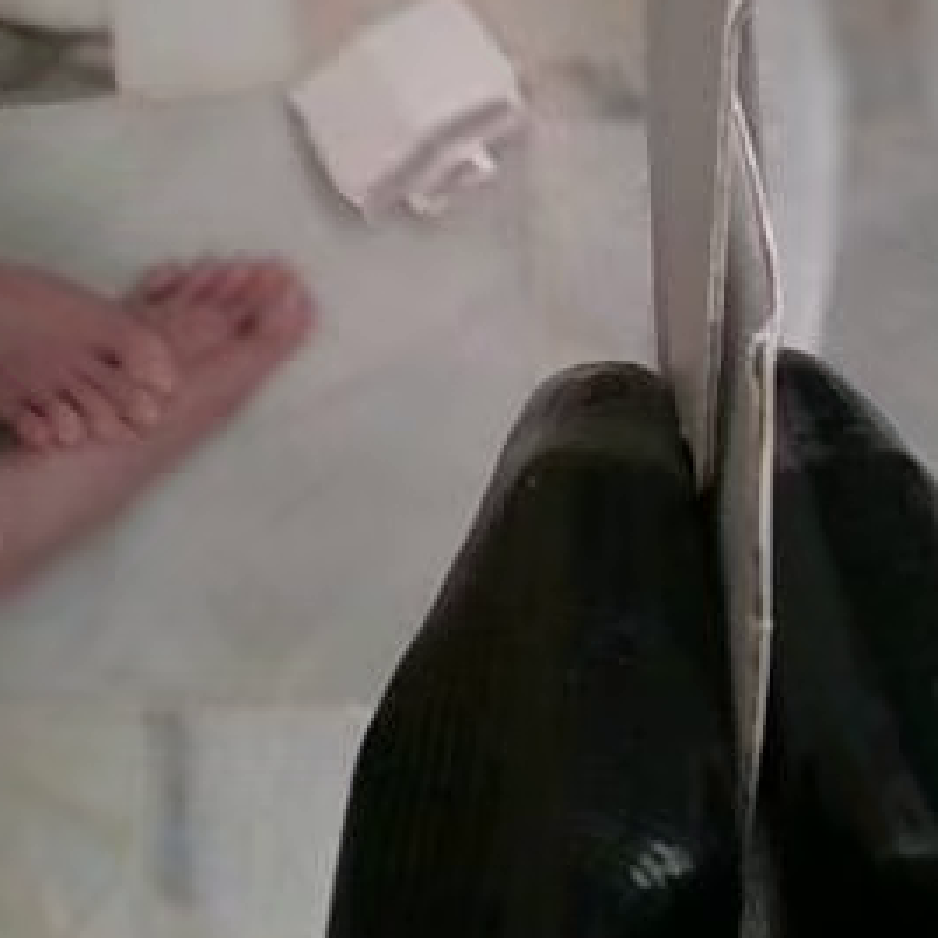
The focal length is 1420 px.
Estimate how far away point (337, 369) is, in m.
0.715
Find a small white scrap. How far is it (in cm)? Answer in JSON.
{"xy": [418, 96], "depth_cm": 70.1}
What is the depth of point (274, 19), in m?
0.753
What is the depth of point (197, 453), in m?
0.726
